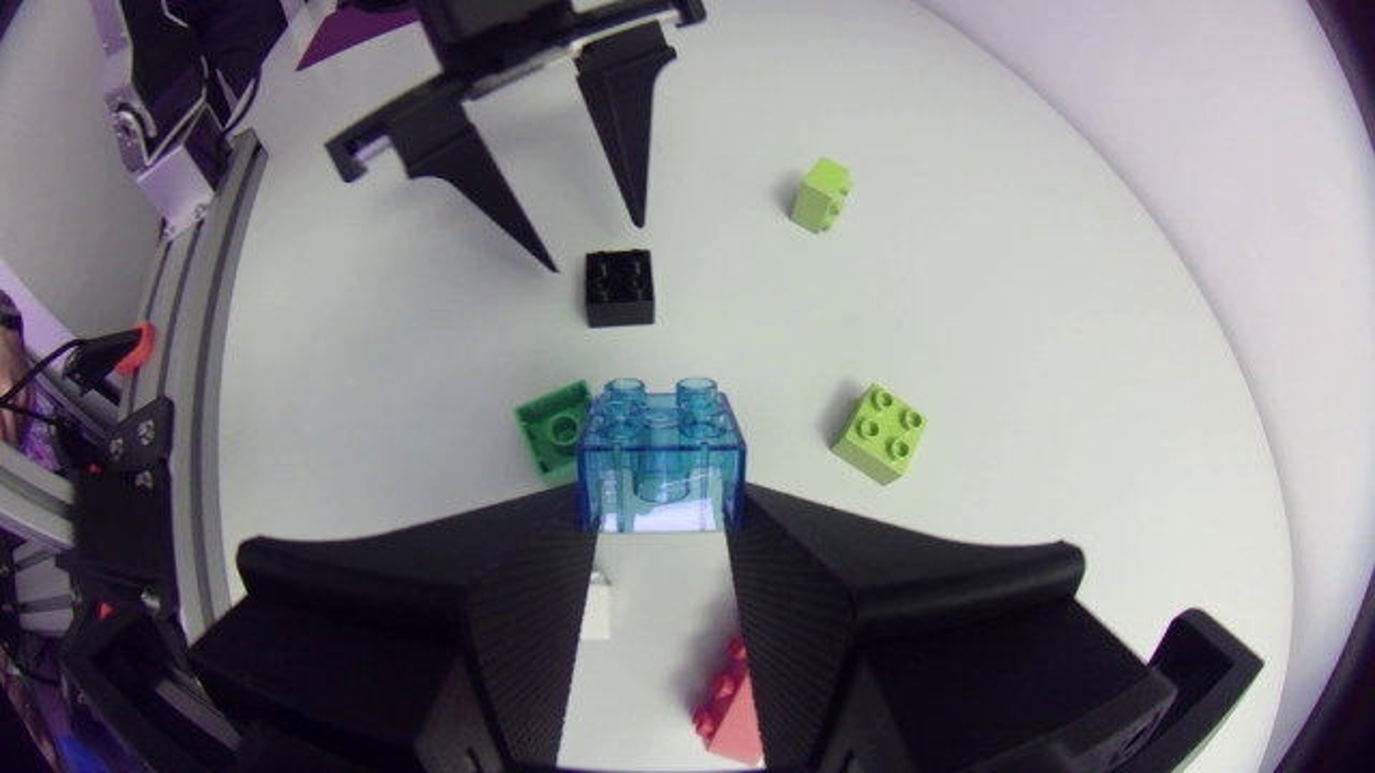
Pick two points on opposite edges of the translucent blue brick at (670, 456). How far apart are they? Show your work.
Real size ~ 3.2 cm
Endpoints: (576, 456), (744, 456)
Apparent size = 744 - 576 = 168 px
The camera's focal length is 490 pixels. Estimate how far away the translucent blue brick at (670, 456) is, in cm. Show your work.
Distance = focal length * real size / apparent size = 490 * 3.2 / 168 = 9.3 cm
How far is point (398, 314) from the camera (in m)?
0.23
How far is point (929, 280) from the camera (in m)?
0.26
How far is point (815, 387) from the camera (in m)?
0.22
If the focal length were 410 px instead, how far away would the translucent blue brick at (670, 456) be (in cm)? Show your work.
Distance = focal length * real size / apparent size = 410 * 3.2 / 168 = 7.8 cm
